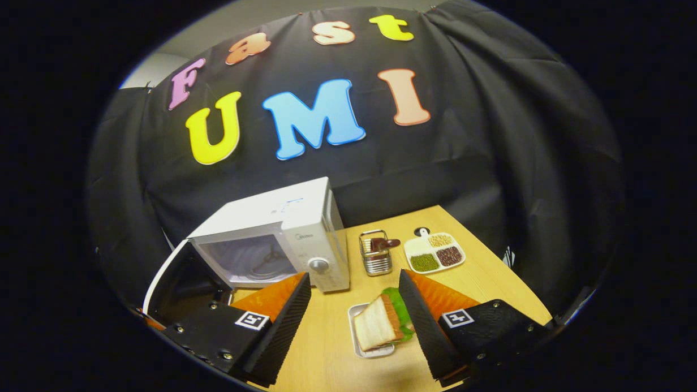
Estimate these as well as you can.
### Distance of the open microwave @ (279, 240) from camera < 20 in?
Yes.

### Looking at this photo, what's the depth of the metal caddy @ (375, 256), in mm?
434 mm.

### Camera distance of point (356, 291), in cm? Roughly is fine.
40 cm.

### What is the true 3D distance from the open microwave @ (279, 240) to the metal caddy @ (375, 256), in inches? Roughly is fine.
9 in.

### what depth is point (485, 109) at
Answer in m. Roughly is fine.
0.54 m.

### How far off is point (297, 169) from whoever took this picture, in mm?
654 mm.

